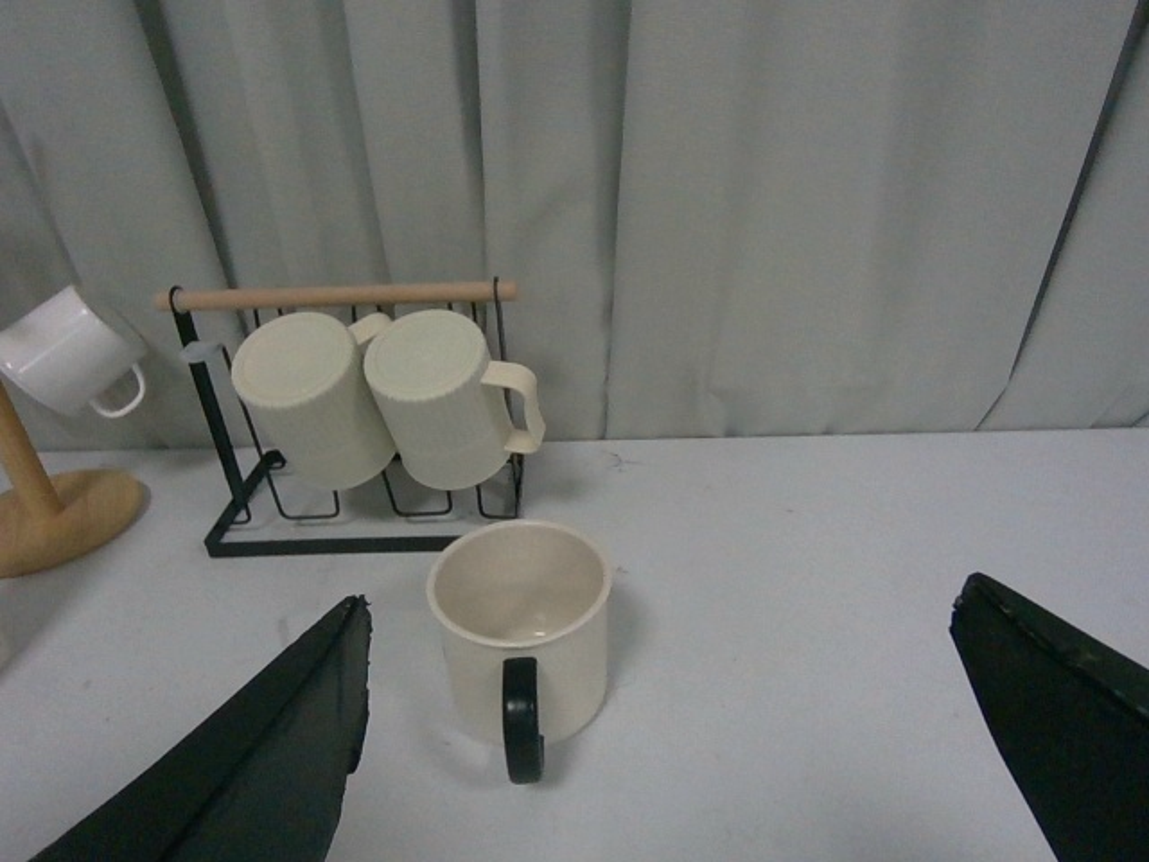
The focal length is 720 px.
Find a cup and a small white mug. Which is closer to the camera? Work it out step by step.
Cup: pixel (521, 588), depth ≈ 42.5 cm
Small white mug: pixel (61, 354), depth ≈ 48.0 cm
Depths: 42.5 < 48.0
Answer: cup
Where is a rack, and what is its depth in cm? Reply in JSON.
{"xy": [476, 295], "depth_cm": 47.9}
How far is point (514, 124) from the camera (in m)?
0.47
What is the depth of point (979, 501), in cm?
54.9
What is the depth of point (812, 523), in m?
0.53
